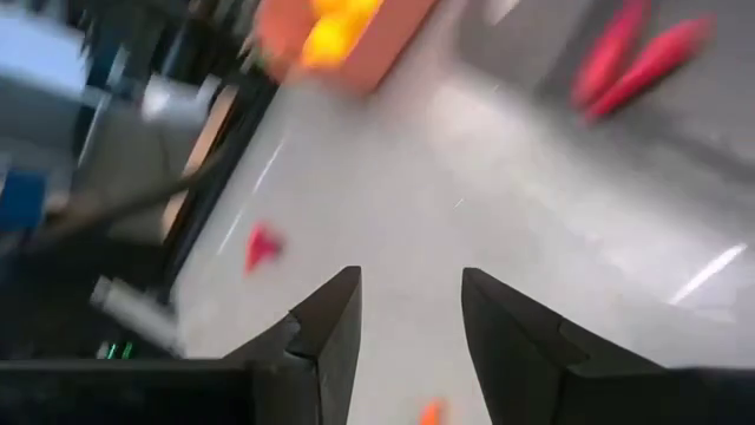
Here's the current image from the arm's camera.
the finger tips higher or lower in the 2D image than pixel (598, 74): lower
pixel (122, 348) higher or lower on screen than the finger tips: lower
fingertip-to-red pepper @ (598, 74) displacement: right by 10.8 cm, up by 5.4 cm, forward by 12.3 cm
